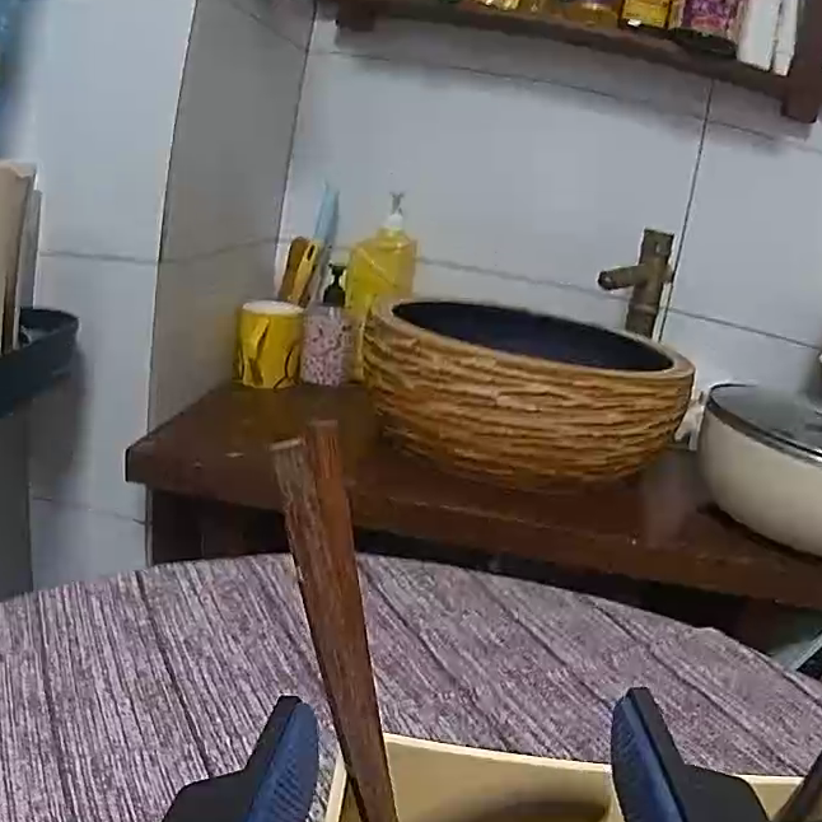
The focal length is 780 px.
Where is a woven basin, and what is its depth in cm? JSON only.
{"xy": [521, 398], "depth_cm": 72.6}
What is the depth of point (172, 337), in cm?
80.8
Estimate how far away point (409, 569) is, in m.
0.60
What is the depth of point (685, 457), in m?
1.01
